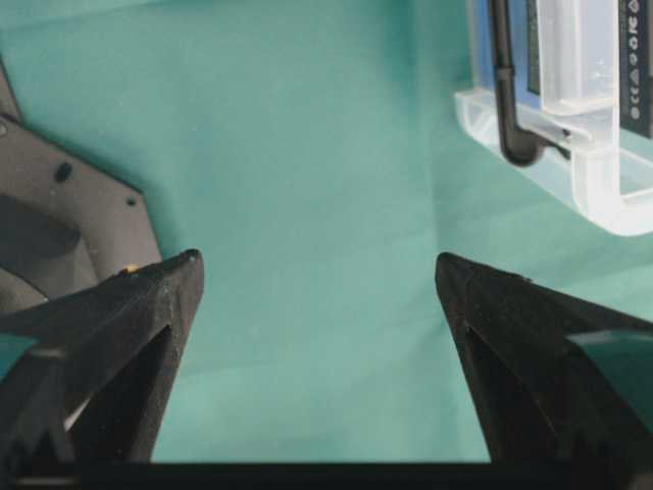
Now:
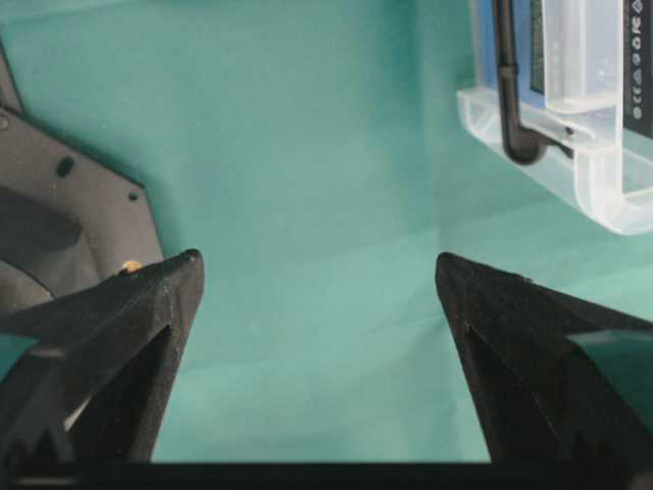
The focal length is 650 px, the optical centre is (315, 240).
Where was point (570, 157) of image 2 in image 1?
[568, 159]
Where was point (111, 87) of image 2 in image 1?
[109, 92]
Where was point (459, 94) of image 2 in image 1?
[457, 95]
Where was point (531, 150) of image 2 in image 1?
[528, 152]
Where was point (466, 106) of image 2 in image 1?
[464, 107]
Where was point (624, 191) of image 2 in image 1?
[622, 192]
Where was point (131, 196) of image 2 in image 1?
[129, 201]
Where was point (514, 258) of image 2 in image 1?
[514, 259]
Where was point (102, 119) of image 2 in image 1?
[100, 124]
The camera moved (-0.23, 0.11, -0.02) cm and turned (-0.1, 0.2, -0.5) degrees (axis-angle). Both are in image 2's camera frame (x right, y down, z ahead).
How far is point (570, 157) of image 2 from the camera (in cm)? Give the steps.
Same point in image 1: (568, 159)
Lens distortion: small
Corrected for the turn = (568, 159) rotated by (0.1, -0.2, 0.5) degrees = (566, 160)
Disparity in x = 566 - 570 = -4 px, too small to triangulate
Estimated depth ≈ 31.5 cm
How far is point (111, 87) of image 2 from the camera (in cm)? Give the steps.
Same point in image 1: (109, 92)
Lens distortion: small
Corrected for the turn = (109, 92) rotated by (0.1, -0.2, 0.5) degrees = (108, 89)
Disparity in x = 108 - 111 = -3 px, too small to triangulate
Estimated depth ≈ 37.9 cm
